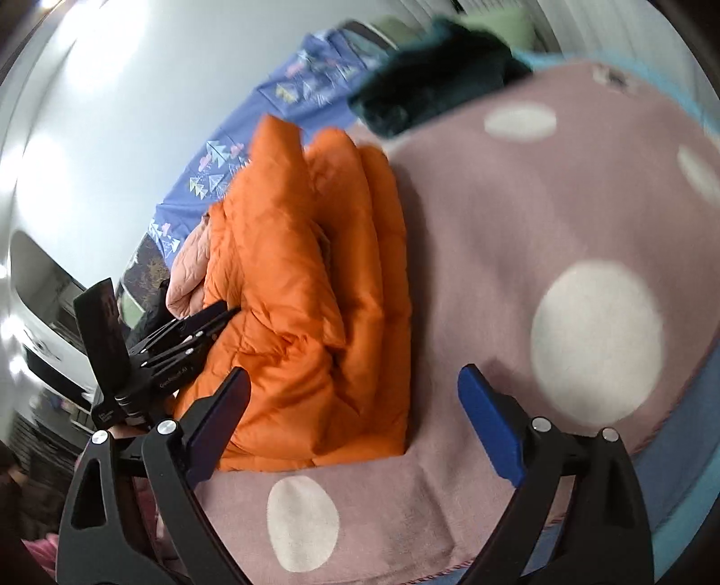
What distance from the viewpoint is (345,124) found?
95.6cm

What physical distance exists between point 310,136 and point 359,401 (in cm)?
112.2

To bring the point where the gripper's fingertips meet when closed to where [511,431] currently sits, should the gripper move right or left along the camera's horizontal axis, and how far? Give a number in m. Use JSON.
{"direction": "right", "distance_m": 0.045}

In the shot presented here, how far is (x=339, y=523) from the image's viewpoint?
0.120 metres

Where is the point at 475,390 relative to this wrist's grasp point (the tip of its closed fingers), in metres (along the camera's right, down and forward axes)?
(0.044, 0.001, -0.035)

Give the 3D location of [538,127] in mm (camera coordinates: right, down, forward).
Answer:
(176, -161, 189)

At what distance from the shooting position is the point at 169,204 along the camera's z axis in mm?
1120

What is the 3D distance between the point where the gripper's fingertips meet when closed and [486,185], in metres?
0.174

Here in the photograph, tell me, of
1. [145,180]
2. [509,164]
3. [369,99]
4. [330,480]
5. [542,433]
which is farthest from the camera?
[145,180]

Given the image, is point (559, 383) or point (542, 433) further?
point (559, 383)

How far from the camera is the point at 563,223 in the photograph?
13.8 centimetres

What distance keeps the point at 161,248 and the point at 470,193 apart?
1524mm

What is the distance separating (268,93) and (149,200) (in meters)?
0.892

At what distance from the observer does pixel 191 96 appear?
925mm

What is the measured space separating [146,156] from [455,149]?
1.592 m

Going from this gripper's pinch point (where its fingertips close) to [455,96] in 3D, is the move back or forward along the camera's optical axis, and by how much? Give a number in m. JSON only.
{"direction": "forward", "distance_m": 0.137}

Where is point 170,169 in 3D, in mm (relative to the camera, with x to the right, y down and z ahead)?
(-997, -649, 1102)

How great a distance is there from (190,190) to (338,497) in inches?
55.09

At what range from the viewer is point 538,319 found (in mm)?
122

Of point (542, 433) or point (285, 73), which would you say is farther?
point (285, 73)

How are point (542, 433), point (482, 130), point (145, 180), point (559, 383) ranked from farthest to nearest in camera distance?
point (145, 180) > point (482, 130) > point (559, 383) > point (542, 433)

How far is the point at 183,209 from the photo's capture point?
44.25 inches

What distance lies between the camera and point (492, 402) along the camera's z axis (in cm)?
8.2

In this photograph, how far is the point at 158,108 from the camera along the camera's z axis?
0.902 metres

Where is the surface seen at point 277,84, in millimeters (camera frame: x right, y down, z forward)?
(-349, -902, 905)

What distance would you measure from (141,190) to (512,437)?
177.0 centimetres

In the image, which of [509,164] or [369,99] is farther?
[369,99]
